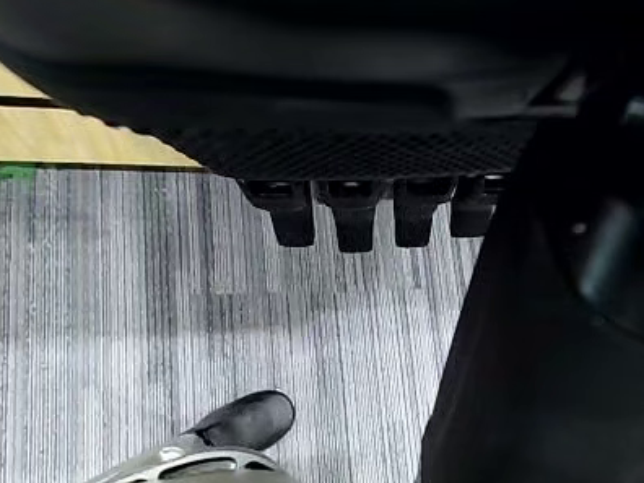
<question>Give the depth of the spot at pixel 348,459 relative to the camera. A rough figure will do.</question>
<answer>58 cm</answer>
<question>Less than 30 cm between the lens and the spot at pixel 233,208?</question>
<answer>no</answer>
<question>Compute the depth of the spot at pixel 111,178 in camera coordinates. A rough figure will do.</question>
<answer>67 cm</answer>
